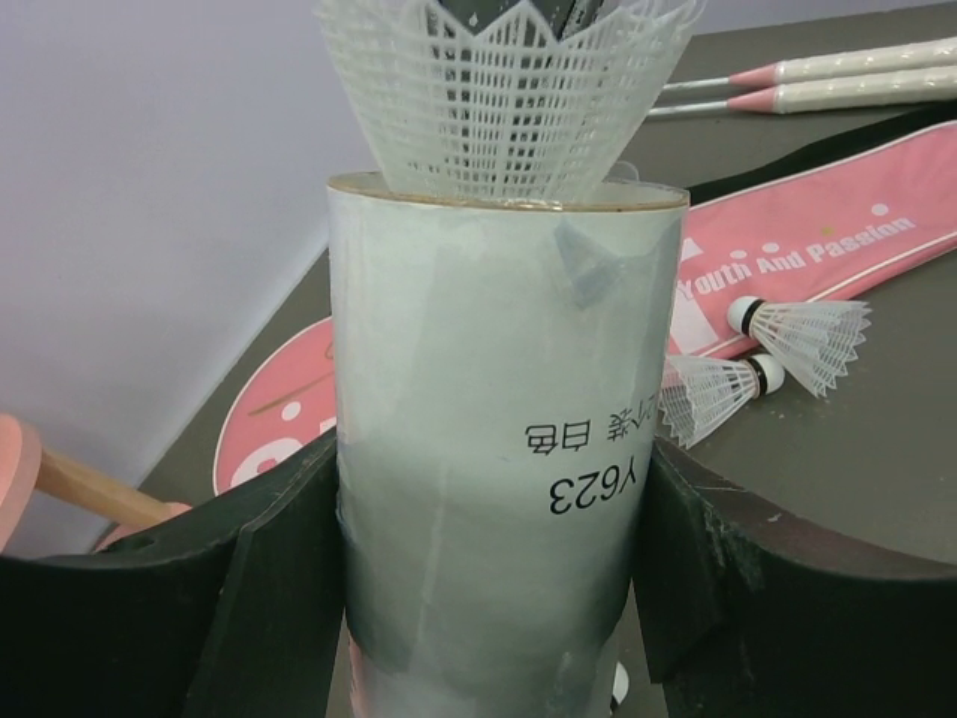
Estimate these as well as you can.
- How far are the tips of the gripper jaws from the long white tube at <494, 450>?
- 6.6 cm
